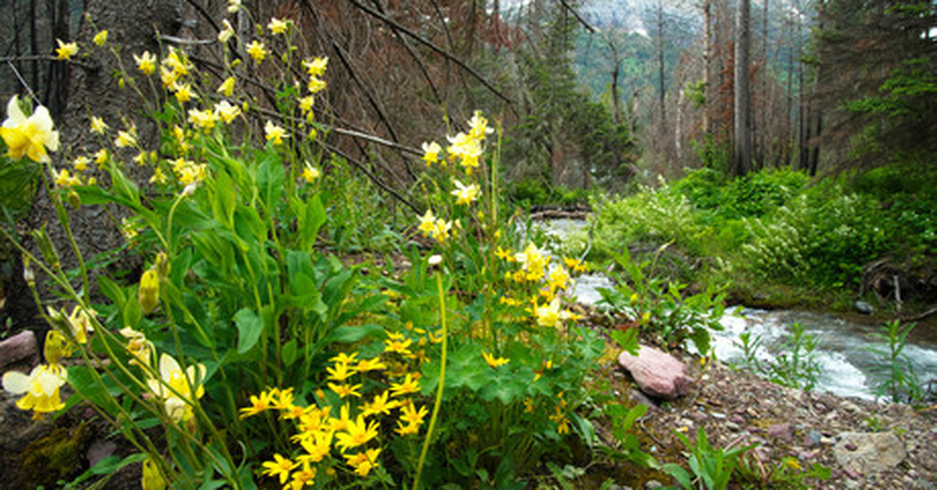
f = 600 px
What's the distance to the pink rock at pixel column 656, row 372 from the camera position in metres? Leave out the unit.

1.58

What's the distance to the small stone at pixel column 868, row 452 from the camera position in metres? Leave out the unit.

1.39

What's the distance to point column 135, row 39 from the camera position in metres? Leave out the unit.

1.52

